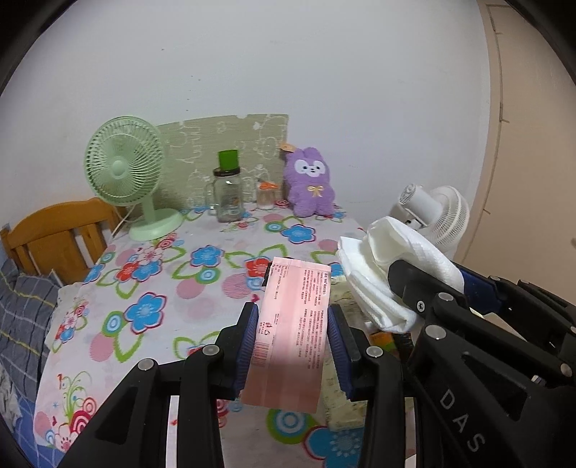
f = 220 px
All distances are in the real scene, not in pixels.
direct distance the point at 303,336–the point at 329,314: 1.9 centimeters
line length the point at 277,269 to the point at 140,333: 28.3 centimeters
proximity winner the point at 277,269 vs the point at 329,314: the point at 329,314
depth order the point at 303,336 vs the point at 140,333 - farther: the point at 140,333
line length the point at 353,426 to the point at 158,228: 58.5 centimeters
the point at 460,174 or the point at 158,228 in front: the point at 158,228
